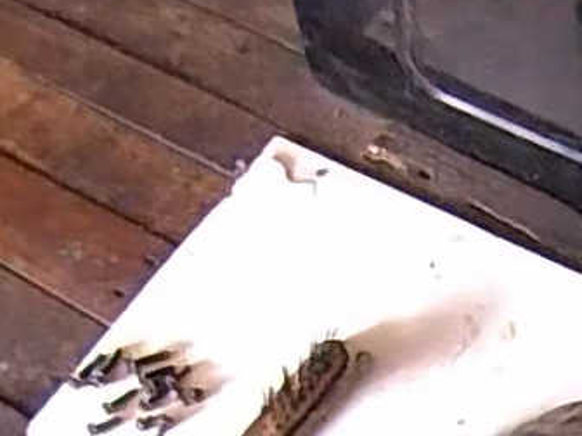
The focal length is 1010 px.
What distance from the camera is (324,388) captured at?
0.799m

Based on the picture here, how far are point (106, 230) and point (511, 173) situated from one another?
0.373 m

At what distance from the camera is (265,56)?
41.80 inches

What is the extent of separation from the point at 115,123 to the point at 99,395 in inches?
11.68

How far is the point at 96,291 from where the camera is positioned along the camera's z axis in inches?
35.79

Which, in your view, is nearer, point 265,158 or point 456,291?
point 456,291

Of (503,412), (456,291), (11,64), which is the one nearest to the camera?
(503,412)

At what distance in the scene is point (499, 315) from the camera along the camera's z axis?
844 millimetres

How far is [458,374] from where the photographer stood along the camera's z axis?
2.670 feet

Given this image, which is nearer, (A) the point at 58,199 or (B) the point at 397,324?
(B) the point at 397,324

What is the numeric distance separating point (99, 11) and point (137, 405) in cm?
48.4

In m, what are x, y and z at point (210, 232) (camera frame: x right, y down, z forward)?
(-0.071, 0.014, 0.925)

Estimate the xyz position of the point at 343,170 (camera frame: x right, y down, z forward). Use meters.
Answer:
(0.050, -0.044, 0.943)

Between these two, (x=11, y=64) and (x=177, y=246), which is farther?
(x=11, y=64)

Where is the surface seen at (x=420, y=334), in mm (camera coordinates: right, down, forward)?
(109, 99, 843)

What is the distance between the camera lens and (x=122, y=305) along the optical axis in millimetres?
890

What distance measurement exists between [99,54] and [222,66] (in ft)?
0.401

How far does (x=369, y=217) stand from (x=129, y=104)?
27.7cm

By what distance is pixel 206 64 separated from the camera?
1.072 metres

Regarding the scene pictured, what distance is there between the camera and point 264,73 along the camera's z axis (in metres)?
1.053

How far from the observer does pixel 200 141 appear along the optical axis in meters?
0.989

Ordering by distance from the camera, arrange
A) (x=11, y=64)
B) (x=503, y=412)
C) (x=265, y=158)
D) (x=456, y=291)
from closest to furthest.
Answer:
(x=503, y=412) < (x=456, y=291) < (x=265, y=158) < (x=11, y=64)

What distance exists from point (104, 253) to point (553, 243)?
1.324 ft
